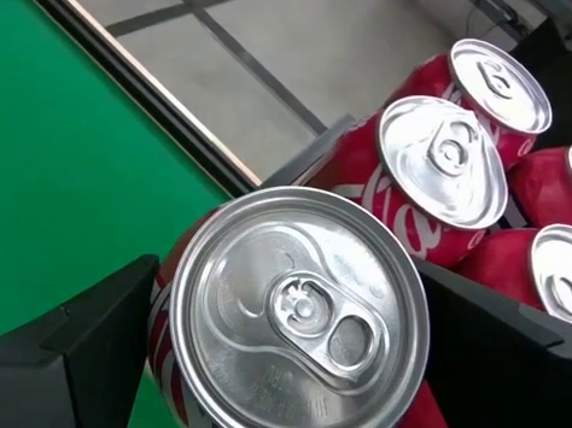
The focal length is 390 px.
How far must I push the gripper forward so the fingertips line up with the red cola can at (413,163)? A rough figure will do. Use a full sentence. Projected onto the approach axis, the distance from the fingertips to the red cola can at (413,163) comes to 3 cm.
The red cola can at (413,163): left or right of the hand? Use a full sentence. With respect to the fingers, the red cola can at (413,163) is located on the right.
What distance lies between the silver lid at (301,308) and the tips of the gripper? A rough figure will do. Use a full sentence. The distance separating the silver lid at (301,308) from the fingertips is 3 cm.
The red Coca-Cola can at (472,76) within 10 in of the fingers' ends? Yes
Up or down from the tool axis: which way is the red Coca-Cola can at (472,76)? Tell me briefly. Shift up.
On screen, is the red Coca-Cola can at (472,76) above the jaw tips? Yes.
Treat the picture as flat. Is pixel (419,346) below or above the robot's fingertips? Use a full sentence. In the picture, pixel (419,346) is below the robot's fingertips.
